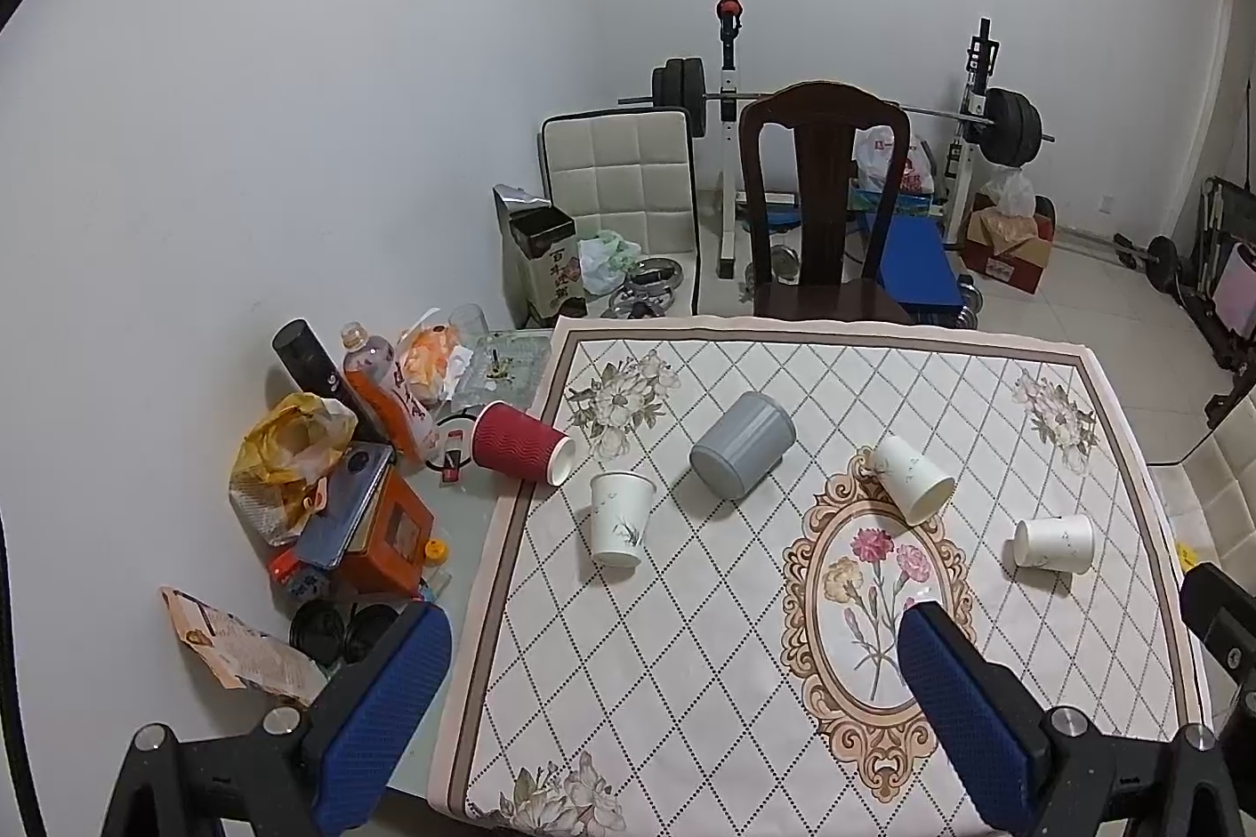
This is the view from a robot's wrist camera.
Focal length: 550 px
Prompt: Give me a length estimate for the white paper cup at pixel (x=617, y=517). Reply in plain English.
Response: That's around 10.2 cm.

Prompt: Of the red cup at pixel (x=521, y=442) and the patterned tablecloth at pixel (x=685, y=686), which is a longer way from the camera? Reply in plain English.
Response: I think the red cup.

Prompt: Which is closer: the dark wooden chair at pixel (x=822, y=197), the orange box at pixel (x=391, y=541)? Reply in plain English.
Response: The orange box is in front.

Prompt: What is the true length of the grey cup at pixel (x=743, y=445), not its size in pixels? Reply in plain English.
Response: Roughly 12.4 cm.

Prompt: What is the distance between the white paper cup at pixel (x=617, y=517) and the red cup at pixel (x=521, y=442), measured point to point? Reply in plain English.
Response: Around 15.4 cm.

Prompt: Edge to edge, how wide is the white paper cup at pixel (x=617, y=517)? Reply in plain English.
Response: Around 5.9 cm across.

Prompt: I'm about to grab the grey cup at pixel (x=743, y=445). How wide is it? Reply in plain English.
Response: That'd be about 8.3 cm.

